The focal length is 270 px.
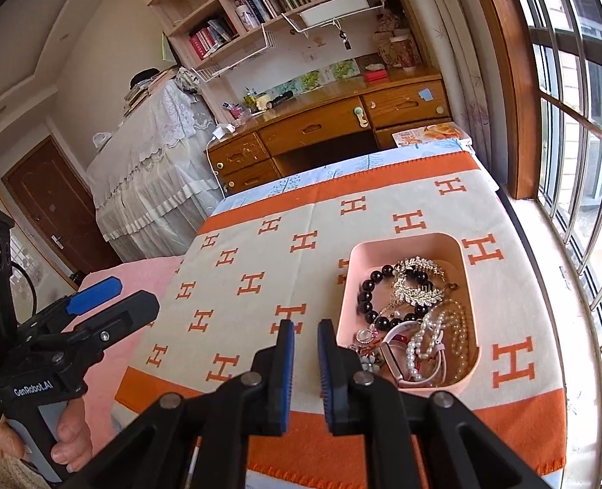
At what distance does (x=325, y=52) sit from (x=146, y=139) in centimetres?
119.2

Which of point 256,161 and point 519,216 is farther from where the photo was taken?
point 256,161

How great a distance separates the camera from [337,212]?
0.460 m

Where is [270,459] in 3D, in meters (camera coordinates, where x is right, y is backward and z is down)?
(-0.033, -0.202, 0.219)

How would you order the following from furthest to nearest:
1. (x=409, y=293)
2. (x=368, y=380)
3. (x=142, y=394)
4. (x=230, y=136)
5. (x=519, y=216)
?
(x=230, y=136) → (x=519, y=216) → (x=142, y=394) → (x=409, y=293) → (x=368, y=380)

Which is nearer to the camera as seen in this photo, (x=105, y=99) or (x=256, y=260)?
(x=256, y=260)

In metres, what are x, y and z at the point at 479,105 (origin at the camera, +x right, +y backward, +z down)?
(0.663, -0.717, -0.536)

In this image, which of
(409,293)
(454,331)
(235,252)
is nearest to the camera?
(454,331)

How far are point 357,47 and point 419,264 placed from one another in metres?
1.423

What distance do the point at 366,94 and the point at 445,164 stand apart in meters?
0.632

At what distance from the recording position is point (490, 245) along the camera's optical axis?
270 mm

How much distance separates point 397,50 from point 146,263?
4.865 ft

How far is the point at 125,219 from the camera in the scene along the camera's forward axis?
5.518ft

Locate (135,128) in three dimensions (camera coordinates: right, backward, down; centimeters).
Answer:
(-110.6, -138.2, -79.3)

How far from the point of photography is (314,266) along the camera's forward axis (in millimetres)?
388

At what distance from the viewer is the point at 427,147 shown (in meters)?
0.502

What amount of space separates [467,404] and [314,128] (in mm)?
1102

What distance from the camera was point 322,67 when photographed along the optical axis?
1281 mm

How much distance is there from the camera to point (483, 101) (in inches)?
27.36

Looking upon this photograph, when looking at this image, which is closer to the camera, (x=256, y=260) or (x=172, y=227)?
(x=256, y=260)

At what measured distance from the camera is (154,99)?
1.235 metres

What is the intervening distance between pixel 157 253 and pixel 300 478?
196.9cm

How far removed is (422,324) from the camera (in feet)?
0.712
